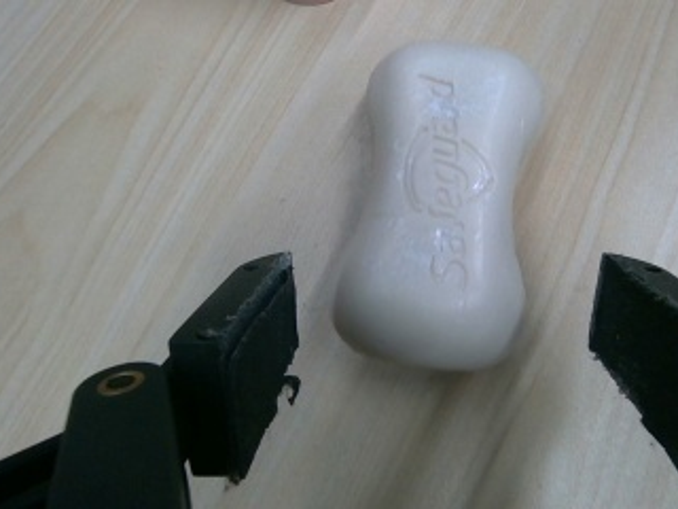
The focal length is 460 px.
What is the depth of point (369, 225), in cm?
11.5
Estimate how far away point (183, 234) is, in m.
0.15
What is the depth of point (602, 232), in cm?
14.2
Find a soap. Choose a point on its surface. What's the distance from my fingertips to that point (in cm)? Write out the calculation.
Where the fingertips would meet: at (444, 285), depth: about 11.4 cm
Soap: at (443, 200), depth: about 11.3 cm
Ahead = object depth - fingertip depth = 11.3 - 11.4 = -0.1 cm
Right of the fingertips: about 0.0 cm
Down from the fingertips: about -2.1 cm
Straight-line distance = sqrt(ahead^2 + right^2 + down^2) = sqrt((-0.1)^2 + 0.0^2 + (-2.1)^2) = 2.1 cm
